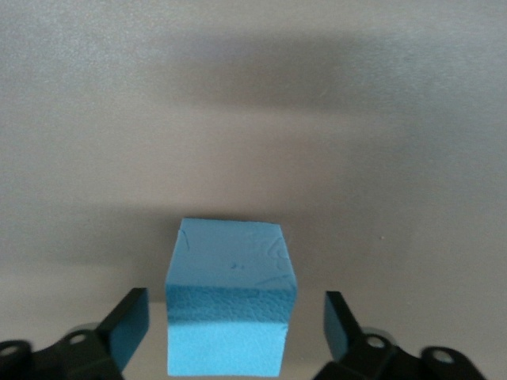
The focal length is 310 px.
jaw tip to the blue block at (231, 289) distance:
4 centimetres
